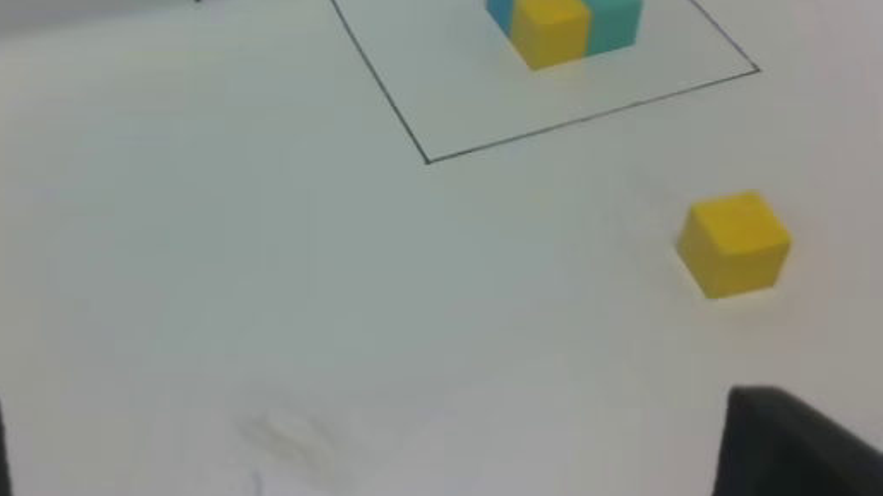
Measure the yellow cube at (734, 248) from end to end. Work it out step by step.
True span ~ 5.0 cm
Endpoints: (722, 195), (745, 292)
Span in the image = sqrt((745 - 722)**2 + (292 - 195)**2) = 100 px
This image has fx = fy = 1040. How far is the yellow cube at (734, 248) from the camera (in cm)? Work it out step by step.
Depth = focal length * true span / span in the image = 1040 * 5.0 / 100 = 52.0 cm
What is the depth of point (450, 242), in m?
0.572
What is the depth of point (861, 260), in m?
0.545
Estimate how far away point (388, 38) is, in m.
0.710
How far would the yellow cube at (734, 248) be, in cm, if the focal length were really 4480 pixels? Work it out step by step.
Depth = focal length * true span / span in the image = 4480 * 5.0 / 100 = 224.0 cm
